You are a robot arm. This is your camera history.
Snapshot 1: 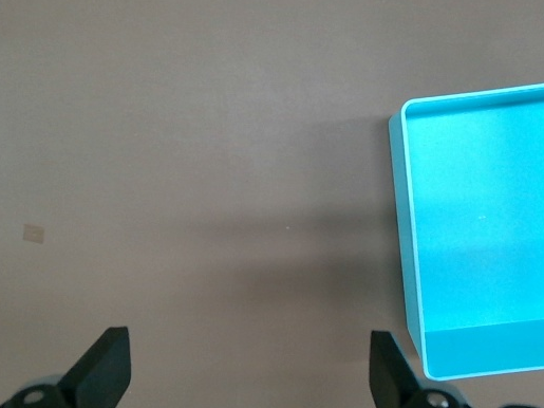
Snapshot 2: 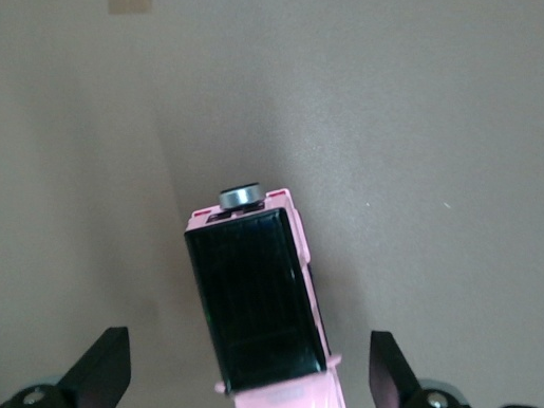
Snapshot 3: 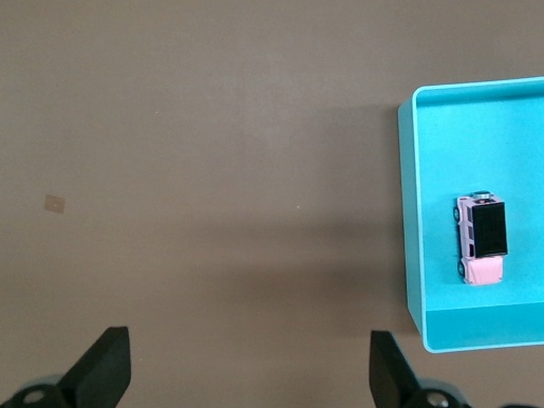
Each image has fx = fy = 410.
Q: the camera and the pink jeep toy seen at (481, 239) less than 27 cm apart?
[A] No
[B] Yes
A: A
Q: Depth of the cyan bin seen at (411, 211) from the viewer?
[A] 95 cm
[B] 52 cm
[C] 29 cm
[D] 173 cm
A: B
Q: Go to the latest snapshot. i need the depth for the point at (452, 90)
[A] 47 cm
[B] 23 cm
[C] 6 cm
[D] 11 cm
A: A
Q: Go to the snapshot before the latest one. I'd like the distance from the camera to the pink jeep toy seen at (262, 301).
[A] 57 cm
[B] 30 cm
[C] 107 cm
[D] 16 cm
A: D
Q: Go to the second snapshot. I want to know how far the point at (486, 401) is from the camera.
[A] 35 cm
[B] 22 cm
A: B
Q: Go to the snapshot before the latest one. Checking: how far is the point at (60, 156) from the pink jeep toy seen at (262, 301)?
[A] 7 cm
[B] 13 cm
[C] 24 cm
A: B
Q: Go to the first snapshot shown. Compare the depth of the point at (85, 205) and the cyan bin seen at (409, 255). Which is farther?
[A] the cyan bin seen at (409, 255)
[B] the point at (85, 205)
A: B
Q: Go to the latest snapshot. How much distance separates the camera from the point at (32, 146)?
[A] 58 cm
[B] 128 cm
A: A
